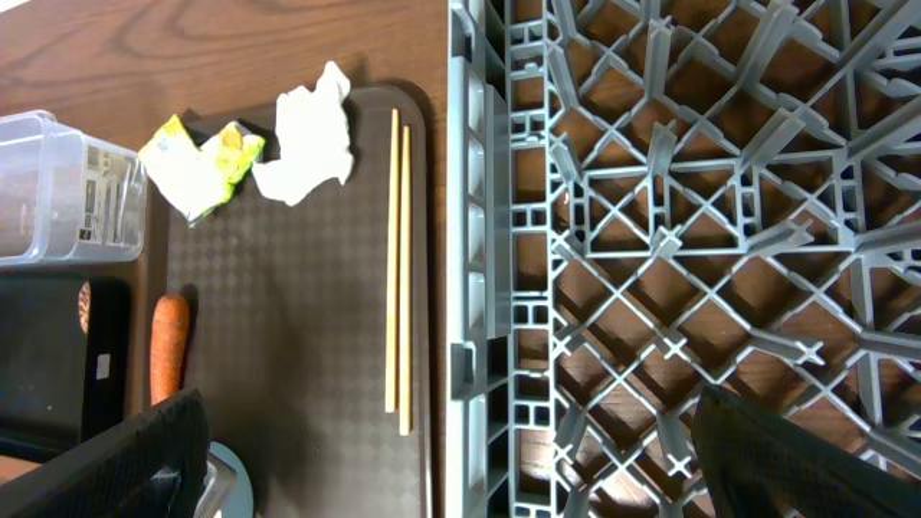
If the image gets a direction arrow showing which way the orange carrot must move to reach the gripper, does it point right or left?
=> right
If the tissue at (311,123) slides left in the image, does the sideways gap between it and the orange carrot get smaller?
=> yes
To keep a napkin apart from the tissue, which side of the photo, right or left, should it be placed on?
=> right
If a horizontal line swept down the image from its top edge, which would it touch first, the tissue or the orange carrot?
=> the tissue
